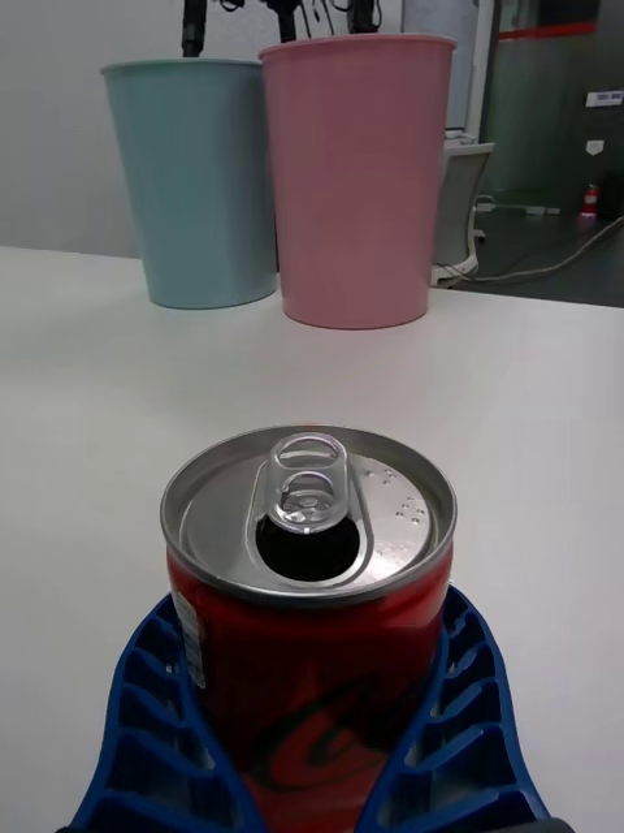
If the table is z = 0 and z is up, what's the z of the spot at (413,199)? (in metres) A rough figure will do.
0.11
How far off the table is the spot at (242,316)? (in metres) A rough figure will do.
0.00
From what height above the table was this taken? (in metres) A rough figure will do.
0.16
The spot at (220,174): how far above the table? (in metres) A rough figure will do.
0.13
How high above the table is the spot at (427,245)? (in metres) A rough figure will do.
0.07
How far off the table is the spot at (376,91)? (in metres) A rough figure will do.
0.19
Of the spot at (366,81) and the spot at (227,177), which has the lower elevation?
spot at (227,177)
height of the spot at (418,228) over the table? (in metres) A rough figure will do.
0.08
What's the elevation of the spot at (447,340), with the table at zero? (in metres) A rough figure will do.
0.00
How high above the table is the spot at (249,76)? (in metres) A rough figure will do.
0.21
